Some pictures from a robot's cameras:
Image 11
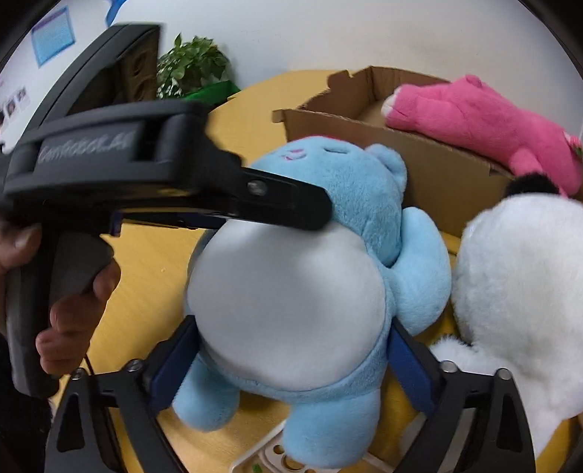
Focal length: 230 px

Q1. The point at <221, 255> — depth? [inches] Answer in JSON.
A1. {"result_in": 3.8}

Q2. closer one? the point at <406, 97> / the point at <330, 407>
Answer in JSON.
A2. {"result": "point at <330, 407>"}

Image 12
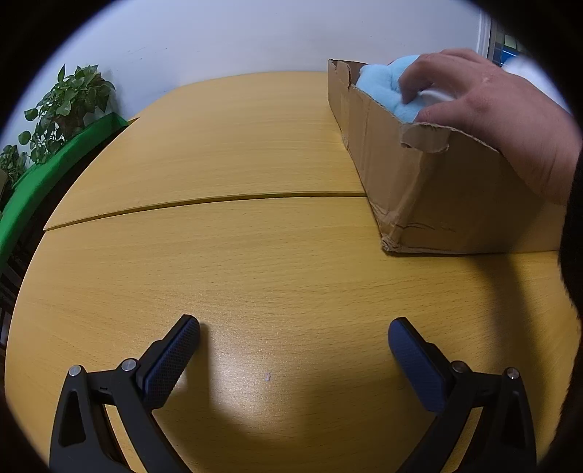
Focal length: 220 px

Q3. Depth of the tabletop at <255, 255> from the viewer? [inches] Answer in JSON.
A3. {"result_in": 6.2}

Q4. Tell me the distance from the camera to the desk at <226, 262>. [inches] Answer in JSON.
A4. {"result_in": 6.0}

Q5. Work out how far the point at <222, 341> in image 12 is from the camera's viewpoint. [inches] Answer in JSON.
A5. {"result_in": 4.7}

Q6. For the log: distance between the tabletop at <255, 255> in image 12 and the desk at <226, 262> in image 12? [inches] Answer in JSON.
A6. {"result_in": 0.8}

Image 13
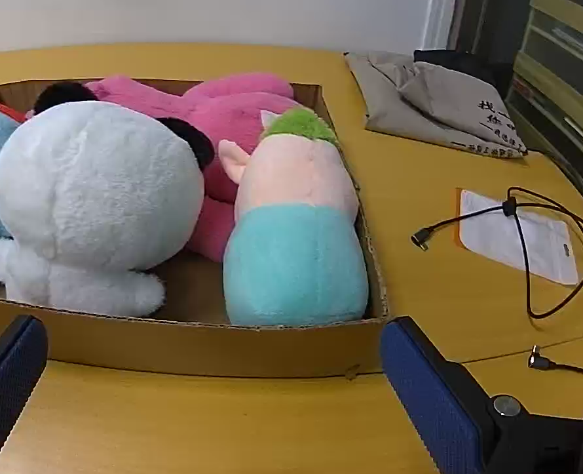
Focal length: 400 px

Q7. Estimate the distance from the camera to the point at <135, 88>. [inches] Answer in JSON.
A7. {"result_in": 14.7}

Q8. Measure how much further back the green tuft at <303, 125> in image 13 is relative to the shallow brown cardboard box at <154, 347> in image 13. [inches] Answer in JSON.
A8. {"result_in": 2.3}

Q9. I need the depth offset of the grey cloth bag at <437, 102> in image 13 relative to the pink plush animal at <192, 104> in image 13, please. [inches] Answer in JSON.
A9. {"result_in": 10.1}

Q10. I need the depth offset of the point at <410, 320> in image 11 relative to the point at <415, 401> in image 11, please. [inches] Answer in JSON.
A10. {"result_in": 1.5}

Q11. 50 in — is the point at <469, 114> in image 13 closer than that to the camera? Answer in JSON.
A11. {"result": true}

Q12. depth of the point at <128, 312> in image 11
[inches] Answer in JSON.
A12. {"result_in": 6.8}

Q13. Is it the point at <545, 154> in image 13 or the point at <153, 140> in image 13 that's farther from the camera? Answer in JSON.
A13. {"result": "point at <545, 154> in image 13"}

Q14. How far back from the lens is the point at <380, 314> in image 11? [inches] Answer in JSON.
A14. {"result_in": 3.4}

